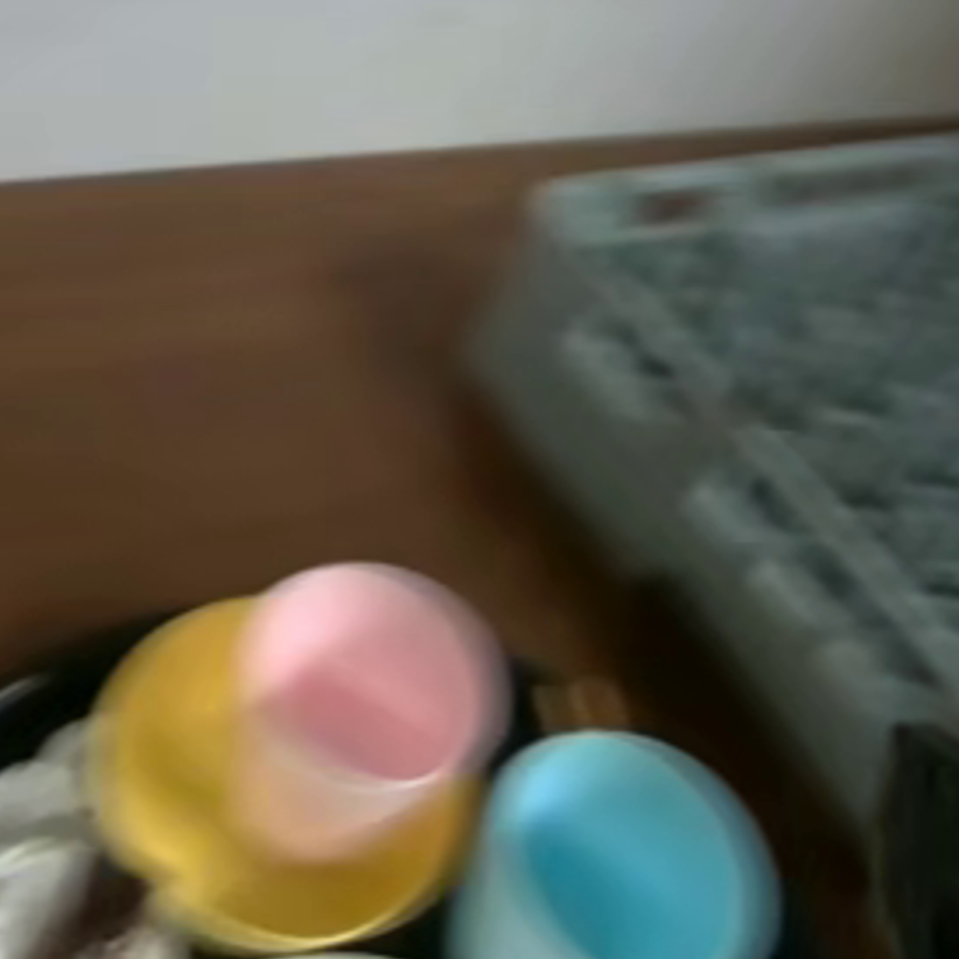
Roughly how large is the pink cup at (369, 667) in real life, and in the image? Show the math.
True span ~ 8.5 cm
Edges: (369, 565), (369, 841)
Span in the image = 841 - 565 = 276 px
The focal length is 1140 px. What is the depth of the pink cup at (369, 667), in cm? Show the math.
Depth = focal length * true span / span in the image = 1140 * 8.5 / 276 = 35.1 cm
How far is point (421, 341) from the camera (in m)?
0.610
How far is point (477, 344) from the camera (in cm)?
59.9
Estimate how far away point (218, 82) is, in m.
0.641
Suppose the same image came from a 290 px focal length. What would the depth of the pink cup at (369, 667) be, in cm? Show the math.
Depth = focal length * true span / span in the image = 290 * 8.5 / 276 = 8.9 cm
